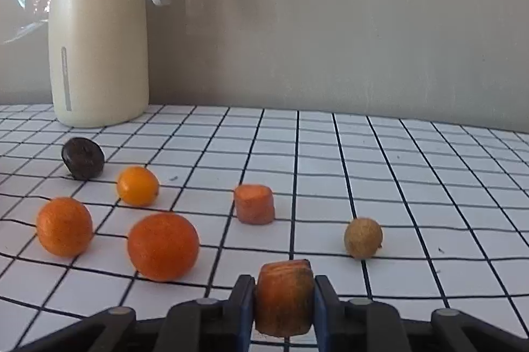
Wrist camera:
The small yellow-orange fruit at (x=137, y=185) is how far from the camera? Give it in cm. It's 29.5 cm away.
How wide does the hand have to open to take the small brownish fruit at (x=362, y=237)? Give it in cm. 2.6 cm, roughly.
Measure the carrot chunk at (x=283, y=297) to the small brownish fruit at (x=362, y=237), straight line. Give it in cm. Roughly 13.7 cm in a straight line.
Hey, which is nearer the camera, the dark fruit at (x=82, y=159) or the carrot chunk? Pretty sure it's the carrot chunk.
